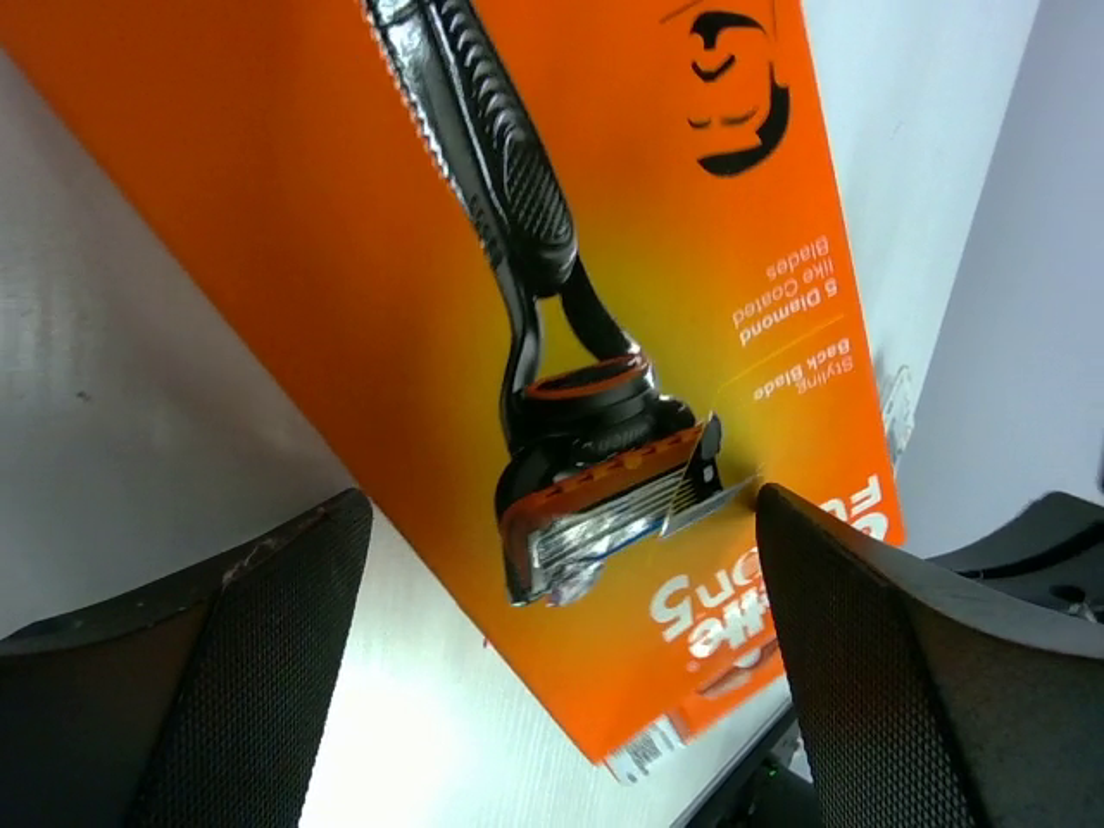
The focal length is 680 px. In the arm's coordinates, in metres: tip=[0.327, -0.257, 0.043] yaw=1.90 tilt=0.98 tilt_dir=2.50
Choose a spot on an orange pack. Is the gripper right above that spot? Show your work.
Orange pack: at (561, 326)
Going straight down, the gripper lands at: (554, 501)
Offset right in the image ≈ -0.007 m
Offset up in the image ≈ 0.042 m
Image right, in the arm's axes = (cos(yaw), sin(yaw)) = (cos(1.90), sin(1.90)) = (-0.323, 0.946)
Image up, in the arm's axes = (-sin(yaw), cos(yaw)) = (-0.946, -0.323)
Move = offset right · image right + offset up · image up = -0.007 · (-0.323, 0.946) + 0.042 · (-0.946, -0.323) = (-0.037, -0.020) m
Goal = tip + move = (0.327, -0.257) + (-0.037, -0.020) = (0.290, -0.277) m
Length of the move = √((-0.037)² + (-0.020)²) = 0.042 m
Lined up (within 0.02 m)? 0.042 ≥ 0.02, so no
